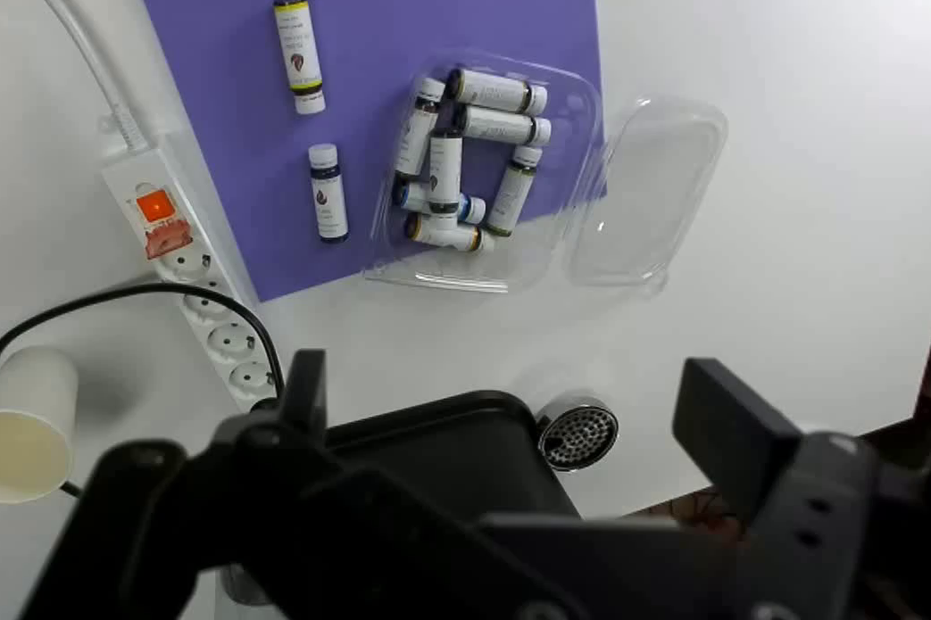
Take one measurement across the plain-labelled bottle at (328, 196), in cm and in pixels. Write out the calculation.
Real size ≈ 8.0 cm
Opposite edges: (321, 143), (335, 242)
Apparent size = √((335 − 321)² + (242 − 143)²) = 100 px
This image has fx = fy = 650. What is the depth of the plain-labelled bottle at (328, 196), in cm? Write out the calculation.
Depth = focal length × real size / apparent size = 650 × 8.0 / 100 = 52.0 cm
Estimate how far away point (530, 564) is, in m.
0.088
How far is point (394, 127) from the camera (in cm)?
52.5
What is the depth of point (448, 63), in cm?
50.9
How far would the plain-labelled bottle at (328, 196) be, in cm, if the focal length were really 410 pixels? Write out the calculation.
Depth = focal length × real size / apparent size = 410 × 8.0 / 100 = 32.8 cm
